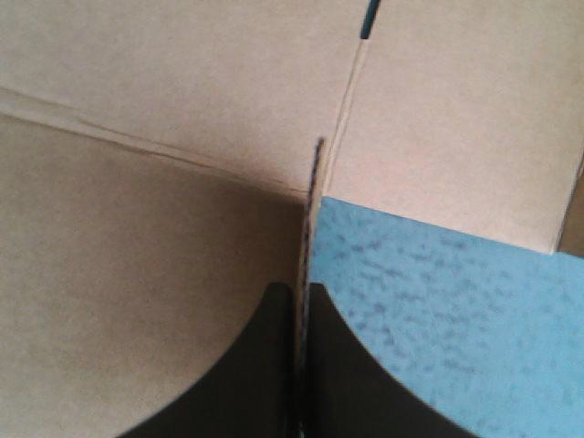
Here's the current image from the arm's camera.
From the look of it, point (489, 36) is 0.182 m from the camera.
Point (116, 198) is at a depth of 0.160 m.
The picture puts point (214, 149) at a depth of 0.166 m.
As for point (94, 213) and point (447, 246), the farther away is point (447, 246).
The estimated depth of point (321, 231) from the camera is 0.175 m.
